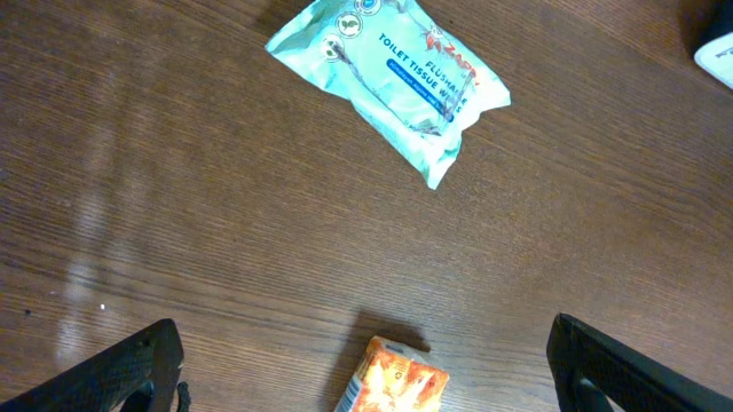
* **the small orange packet left or right of hand:** Right
* **wrist-cam TCP alignment to the pale green tissue pack:** Right 0.0 cm / up 6.1 cm
* **tool-frame up/down offset to the small orange packet:** Down 13.2 cm
